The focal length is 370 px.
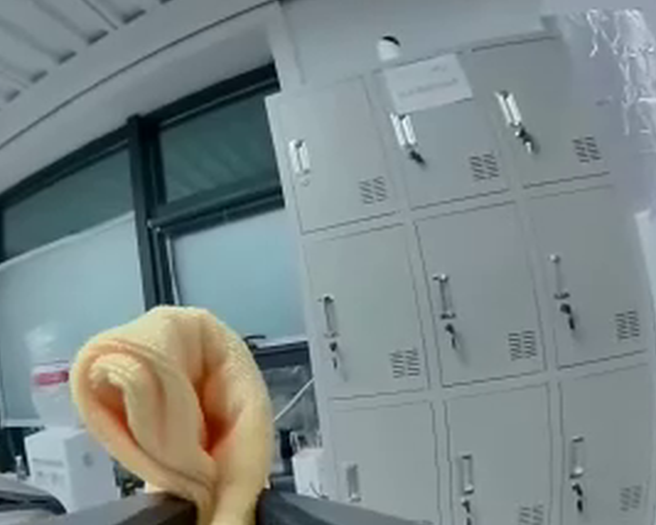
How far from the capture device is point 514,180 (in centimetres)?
99.2

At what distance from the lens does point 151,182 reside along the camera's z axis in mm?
2051

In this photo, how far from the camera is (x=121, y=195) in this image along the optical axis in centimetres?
217.1

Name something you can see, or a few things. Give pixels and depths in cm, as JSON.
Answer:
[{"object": "yellow cloth", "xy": [173, 413], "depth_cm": 8.7}, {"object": "grey locker doors", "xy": [490, 339], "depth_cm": 94.8}]

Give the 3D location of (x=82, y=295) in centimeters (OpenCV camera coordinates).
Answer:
(-158.1, 19.3, 205.7)

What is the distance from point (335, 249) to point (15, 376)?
8.954 ft

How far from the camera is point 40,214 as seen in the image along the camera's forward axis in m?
2.307

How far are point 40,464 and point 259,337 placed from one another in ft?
4.142

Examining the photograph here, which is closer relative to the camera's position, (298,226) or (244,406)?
(244,406)

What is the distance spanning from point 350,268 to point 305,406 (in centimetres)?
114.3

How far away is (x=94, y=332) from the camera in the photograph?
2007mm

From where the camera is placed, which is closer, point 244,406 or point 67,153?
point 244,406

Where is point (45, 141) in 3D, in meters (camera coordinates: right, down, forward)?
(-1.797, -0.874, 1.956)

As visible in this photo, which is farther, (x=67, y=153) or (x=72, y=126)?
(x=67, y=153)

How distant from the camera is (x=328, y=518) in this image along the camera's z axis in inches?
3.24

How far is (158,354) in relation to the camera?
3.51 inches

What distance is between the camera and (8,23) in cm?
133.3

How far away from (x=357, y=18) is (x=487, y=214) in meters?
1.231
